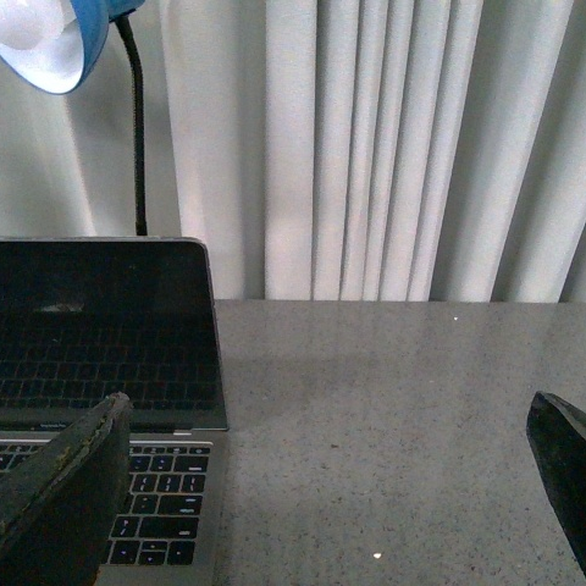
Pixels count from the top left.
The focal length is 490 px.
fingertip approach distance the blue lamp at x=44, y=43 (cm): 31
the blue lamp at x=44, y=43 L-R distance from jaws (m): left 0.18
